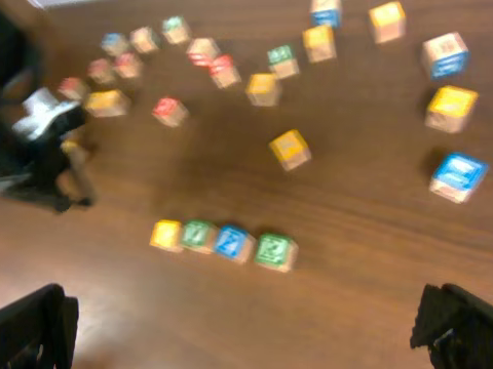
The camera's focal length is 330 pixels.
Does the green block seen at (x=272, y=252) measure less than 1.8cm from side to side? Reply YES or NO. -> NO.
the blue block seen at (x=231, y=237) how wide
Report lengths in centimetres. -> Approximately 3.2cm.
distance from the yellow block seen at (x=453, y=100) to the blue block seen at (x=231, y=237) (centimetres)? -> Approximately 27.7cm.
